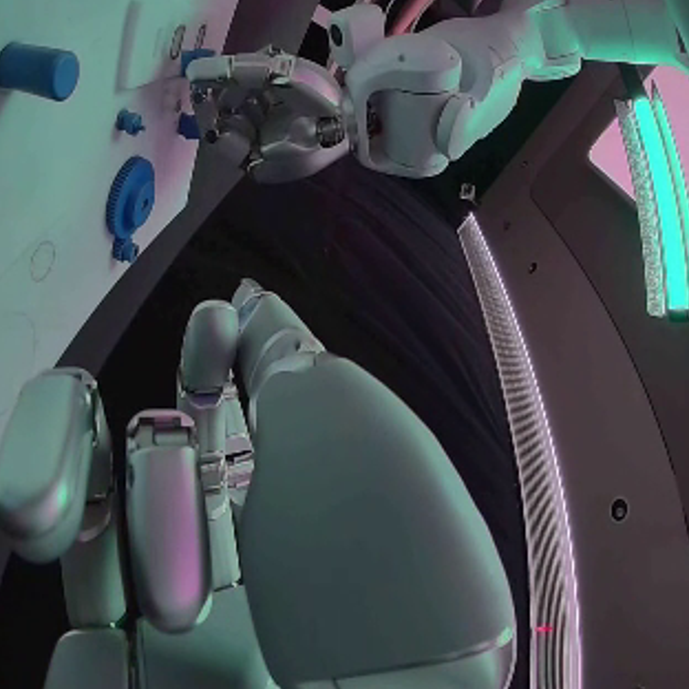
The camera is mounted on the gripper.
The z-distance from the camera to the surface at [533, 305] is 1.71 meters.
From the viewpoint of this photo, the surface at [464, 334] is 1.60 meters away.
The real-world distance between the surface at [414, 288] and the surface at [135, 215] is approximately 1.34 meters.
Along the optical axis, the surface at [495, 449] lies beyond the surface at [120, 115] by 1.12 meters.
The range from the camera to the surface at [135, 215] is 0.21 meters.
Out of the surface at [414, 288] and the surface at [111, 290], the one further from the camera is the surface at [414, 288].
